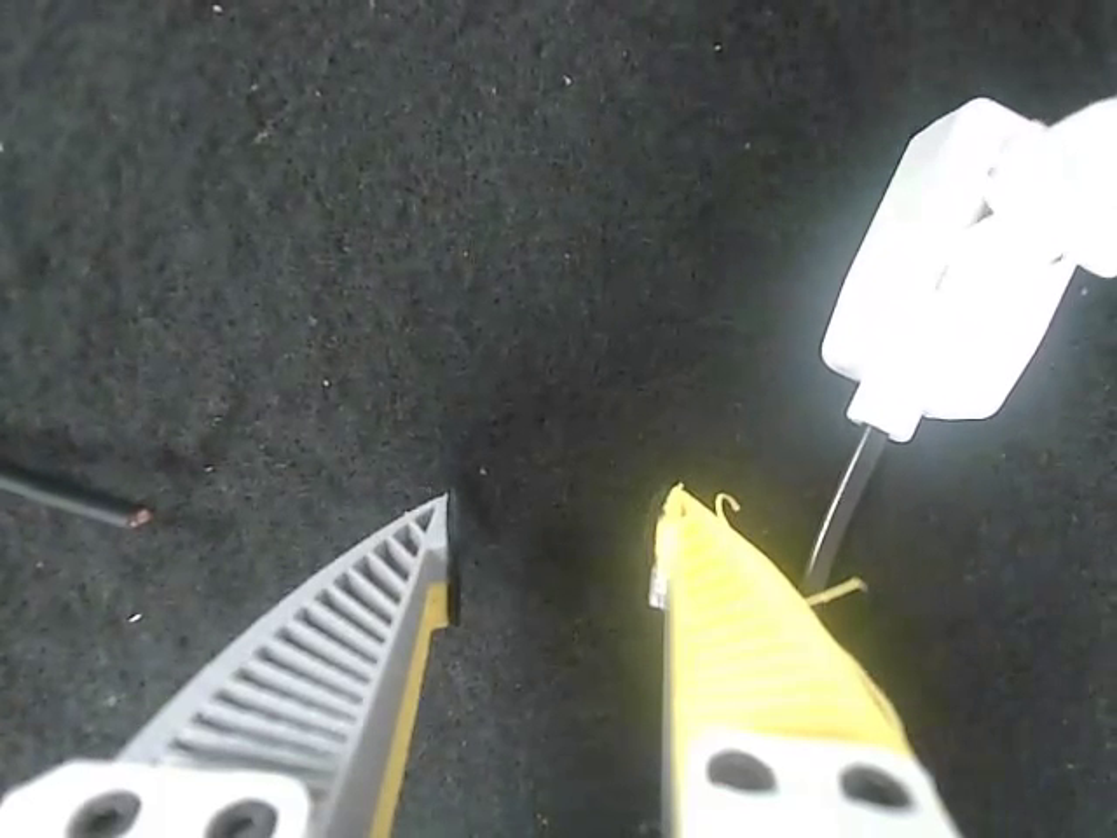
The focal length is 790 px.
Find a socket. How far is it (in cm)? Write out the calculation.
Position in the image: (950, 262)
Edges: (902, 442), (1051, 126)
Size in pixels = √((1051 − 902)² + (442 − 126)²) = 349 px
Real size ≈ 5.4 cm
Distance from the camera = focal length × real size ÷ size in pixels = 790 × 5.4 ÷ 349 = 12.2 cm
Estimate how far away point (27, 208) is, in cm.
13.9
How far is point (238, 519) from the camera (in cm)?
14.0
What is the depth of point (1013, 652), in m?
0.148
